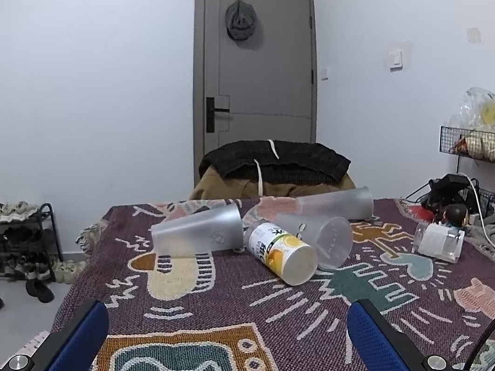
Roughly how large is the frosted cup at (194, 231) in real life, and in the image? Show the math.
Real size ~ 15.2 cm
Edge pixels: (152, 239), (242, 224)
Size in pixels = sqrt((242 - 152)**2 + (239 - 224)**2) = 91 px
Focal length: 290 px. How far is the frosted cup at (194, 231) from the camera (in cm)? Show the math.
Depth = focal length * real size / size in pixels = 290 * 15.2 / 91 = 48.4 cm
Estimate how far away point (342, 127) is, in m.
1.633
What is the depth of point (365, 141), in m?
1.440
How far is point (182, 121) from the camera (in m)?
1.780
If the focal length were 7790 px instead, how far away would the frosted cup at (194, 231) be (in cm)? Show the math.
Depth = focal length * real size / size in pixels = 7790 * 15.2 / 91 = 1301.2 cm
